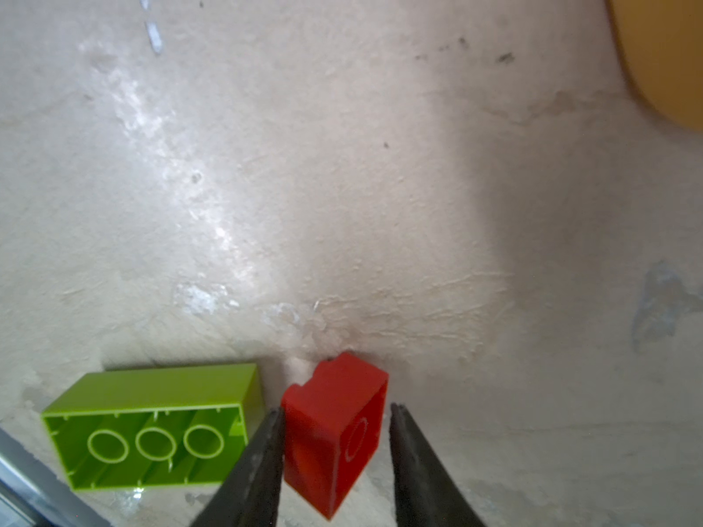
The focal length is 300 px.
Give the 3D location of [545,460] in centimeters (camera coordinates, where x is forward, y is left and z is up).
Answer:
(13.6, -8.5, -8.1)

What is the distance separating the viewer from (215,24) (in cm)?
8.0

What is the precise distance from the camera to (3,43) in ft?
0.257

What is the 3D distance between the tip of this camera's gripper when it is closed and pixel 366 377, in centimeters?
1.8

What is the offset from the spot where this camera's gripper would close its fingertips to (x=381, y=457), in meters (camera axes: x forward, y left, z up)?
(0.036, -0.018, -0.030)

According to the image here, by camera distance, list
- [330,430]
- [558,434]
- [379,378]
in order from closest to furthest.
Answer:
[330,430], [379,378], [558,434]

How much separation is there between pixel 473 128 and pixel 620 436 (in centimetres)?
13.9

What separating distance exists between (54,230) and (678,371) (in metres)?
0.235

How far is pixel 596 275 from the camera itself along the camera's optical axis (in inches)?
4.29

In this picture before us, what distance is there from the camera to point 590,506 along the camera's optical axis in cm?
14.6

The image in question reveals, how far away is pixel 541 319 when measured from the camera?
11.4cm

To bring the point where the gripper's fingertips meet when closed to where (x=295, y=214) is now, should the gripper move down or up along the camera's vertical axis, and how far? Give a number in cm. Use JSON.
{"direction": "up", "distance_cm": 6.4}

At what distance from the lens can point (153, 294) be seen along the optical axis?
0.103m

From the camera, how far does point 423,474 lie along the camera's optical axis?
6.8 centimetres

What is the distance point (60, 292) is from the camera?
0.330 ft

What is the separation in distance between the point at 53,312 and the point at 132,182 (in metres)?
0.057

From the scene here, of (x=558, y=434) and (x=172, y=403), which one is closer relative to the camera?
(x=172, y=403)

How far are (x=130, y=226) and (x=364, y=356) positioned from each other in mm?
93

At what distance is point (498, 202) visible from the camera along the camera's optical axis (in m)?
0.099

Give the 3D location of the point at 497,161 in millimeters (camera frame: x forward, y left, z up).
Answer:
(95, -46, 30)

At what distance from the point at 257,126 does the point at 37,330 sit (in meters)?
0.109

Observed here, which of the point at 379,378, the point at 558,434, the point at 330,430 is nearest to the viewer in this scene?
the point at 330,430

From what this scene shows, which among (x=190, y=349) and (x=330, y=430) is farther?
(x=190, y=349)

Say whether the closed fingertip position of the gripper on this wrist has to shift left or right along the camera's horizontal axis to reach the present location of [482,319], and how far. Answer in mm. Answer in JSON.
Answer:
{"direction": "right", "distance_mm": 54}

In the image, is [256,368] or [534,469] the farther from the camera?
[534,469]

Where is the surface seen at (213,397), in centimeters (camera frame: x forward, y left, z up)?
(9.4, 4.5, -4.0)

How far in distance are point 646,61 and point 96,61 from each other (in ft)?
0.488
